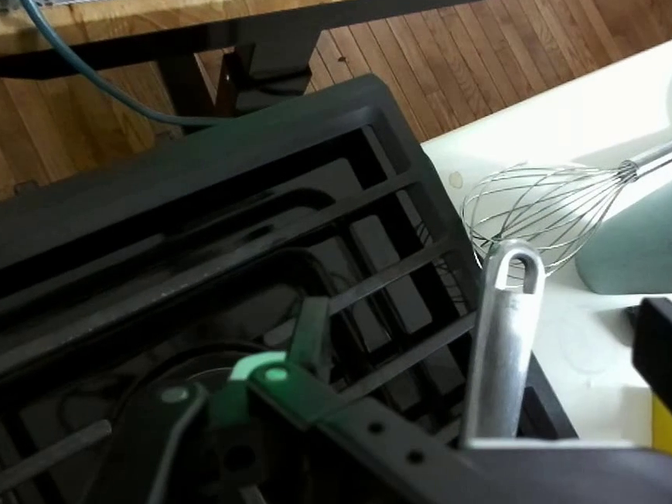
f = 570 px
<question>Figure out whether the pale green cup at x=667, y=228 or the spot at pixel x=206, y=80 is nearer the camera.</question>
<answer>the pale green cup at x=667, y=228</answer>
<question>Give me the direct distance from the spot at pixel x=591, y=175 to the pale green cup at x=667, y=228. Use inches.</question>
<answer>approximately 5in</answer>
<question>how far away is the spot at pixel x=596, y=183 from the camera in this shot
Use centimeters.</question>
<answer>approximately 44cm</answer>
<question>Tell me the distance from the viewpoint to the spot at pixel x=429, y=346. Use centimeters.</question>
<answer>approximately 35cm</answer>
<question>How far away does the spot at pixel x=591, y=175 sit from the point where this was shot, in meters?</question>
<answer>approximately 0.44m</answer>
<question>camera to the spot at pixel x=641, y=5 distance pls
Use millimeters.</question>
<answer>approximately 1824mm</answer>
